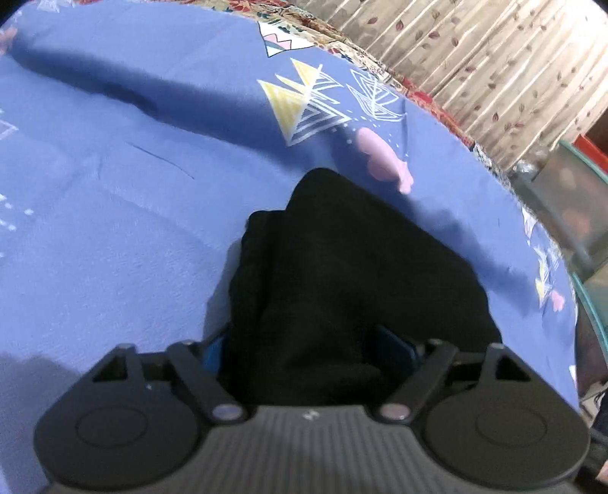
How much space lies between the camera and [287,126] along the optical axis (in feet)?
0.788

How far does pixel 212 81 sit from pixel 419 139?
249 mm

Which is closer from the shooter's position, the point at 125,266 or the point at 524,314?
the point at 125,266

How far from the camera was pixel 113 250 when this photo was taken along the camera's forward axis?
0.127 m

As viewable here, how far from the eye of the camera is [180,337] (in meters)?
0.125

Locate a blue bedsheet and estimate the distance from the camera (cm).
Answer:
(114, 247), 12.9 cm

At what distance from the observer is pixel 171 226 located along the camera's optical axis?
16.0 cm

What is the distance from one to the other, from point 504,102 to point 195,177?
123.8 cm

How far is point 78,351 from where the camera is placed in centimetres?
8.9

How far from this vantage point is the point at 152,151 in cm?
18.6

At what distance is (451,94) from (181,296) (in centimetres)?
116.4

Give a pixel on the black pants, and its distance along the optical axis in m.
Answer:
(342, 266), 0.146 m

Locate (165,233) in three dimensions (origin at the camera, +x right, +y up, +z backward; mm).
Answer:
(-88, 18, -154)

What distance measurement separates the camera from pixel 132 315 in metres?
0.116

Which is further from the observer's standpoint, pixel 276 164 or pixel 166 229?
pixel 276 164

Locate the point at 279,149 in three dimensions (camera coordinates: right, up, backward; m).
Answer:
(-0.030, 0.106, -0.250)

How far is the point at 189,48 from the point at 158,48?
35 mm

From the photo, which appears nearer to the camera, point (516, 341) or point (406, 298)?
point (406, 298)

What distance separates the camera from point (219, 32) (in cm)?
22.9
